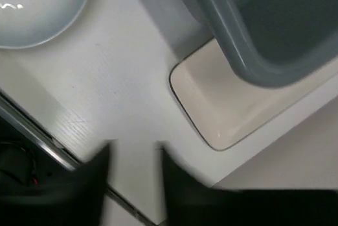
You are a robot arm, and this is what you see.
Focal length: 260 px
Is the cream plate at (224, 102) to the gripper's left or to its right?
right

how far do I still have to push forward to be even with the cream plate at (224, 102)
about 0.165 m

